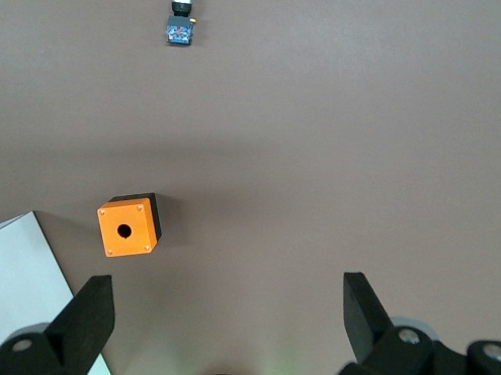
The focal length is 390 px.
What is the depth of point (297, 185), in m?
0.64
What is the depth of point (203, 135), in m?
0.63
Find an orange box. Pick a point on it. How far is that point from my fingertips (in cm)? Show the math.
Where the fingertips would meet: at (228, 279), depth ≈ 16.4 cm
Orange box: at (129, 218), depth ≈ 59.2 cm
Ahead = object depth − fingertip depth = 59.2 − 16.4 = 42.8 cm
Right of the fingertips ≈ -17.9 cm
Down from the fingertips ≈ 6.4 cm
Distance = √(ahead² + right² + down²) = √(42.8² + (-17.9)² + 6.4²) = 46.8 cm
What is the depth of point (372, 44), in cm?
60.1
